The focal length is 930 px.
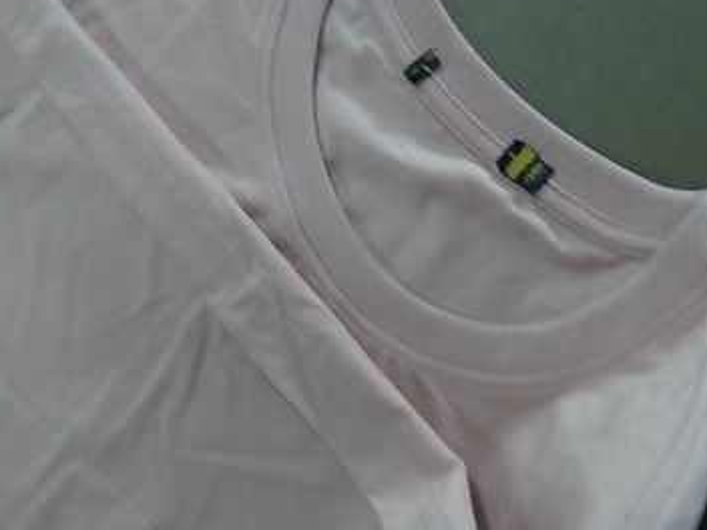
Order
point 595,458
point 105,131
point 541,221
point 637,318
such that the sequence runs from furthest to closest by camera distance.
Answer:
point 105,131 > point 541,221 > point 637,318 > point 595,458

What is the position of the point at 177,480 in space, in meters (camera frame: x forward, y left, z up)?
(0.333, 0.061, -0.076)

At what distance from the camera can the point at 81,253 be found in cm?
35.6

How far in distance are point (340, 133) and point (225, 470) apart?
12.4 cm

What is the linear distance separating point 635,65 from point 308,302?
5.29 inches

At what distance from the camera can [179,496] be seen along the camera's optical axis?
0.33 meters

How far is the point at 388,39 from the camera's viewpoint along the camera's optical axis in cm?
32.9

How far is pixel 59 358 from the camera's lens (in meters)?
0.36

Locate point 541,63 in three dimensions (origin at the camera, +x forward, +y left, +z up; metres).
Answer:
(0.311, -0.063, 0.068)

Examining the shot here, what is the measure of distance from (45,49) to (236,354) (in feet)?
0.48

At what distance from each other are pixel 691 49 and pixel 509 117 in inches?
2.50

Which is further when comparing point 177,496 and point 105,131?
point 105,131

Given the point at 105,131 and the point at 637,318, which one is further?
the point at 105,131

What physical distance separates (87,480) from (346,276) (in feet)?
0.39

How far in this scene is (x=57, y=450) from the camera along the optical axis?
0.35 meters

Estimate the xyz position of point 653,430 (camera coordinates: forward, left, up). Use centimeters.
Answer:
(25.0, -8.3, -4.6)

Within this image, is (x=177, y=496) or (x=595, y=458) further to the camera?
(x=177, y=496)

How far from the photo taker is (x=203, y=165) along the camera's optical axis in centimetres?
34.6

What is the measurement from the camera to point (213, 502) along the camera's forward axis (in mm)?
328

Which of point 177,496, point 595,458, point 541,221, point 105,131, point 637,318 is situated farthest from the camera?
point 105,131

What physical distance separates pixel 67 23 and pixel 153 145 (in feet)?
0.21

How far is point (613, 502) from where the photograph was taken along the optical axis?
232mm

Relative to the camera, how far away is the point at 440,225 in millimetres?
314
